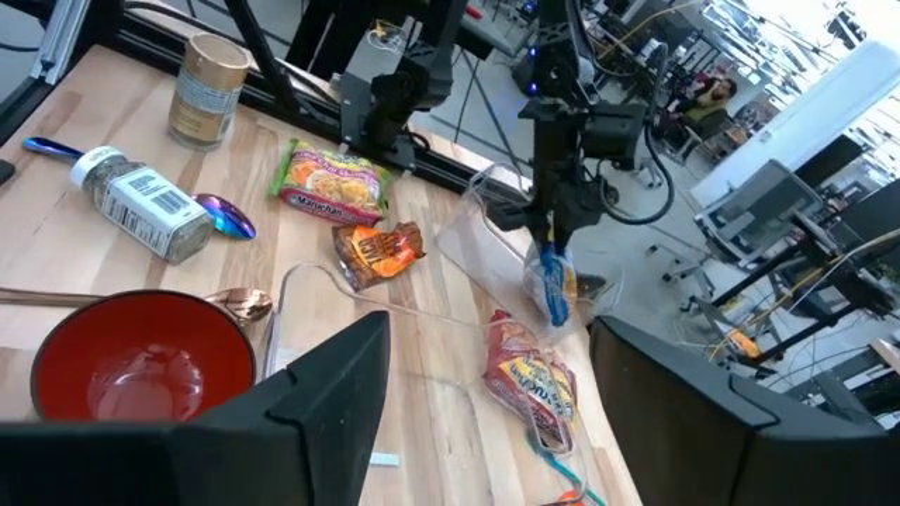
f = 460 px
I need the width of the jar near x=142, y=203. Report lengths in m. Leave out the unit. 0.054
I'm trying to tell which is farther from the camera, the packet near x=376, y=253 or the white cap near x=89, y=160. packet
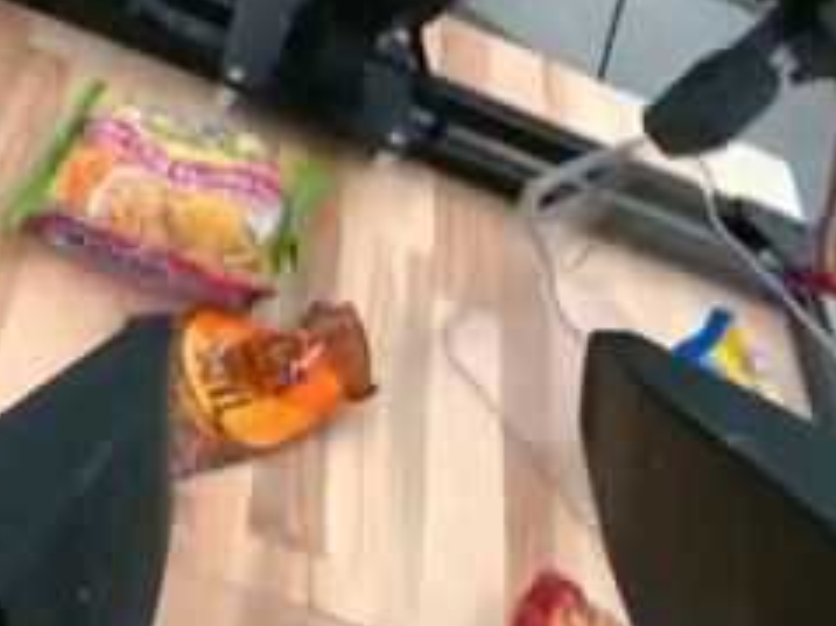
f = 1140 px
I need the width of the ramen packet near x=159, y=194. Report lengths in m. Leave out the unit. 0.135
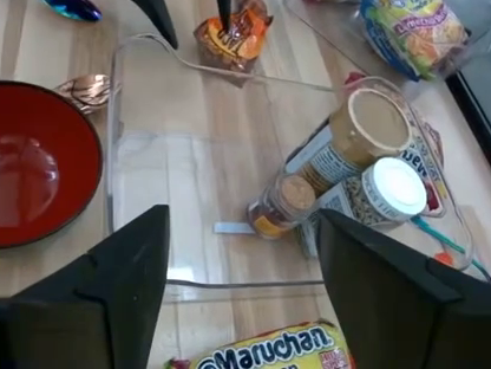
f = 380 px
I need the width of the small cork-topped jar near x=281, y=208. Report lengths in m. Leave out the unit. 0.039
